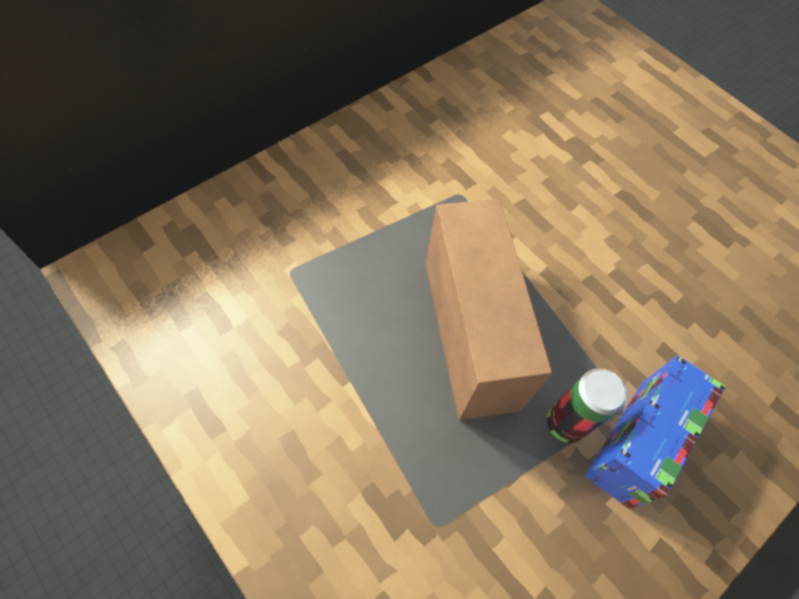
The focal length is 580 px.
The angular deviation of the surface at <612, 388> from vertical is 90 deg.
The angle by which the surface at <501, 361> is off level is 0 deg.
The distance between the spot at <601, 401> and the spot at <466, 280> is 0.20m.
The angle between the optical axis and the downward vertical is 28 deg.
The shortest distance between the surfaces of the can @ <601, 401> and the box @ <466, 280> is 0.03m.
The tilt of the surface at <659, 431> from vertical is 90 deg.
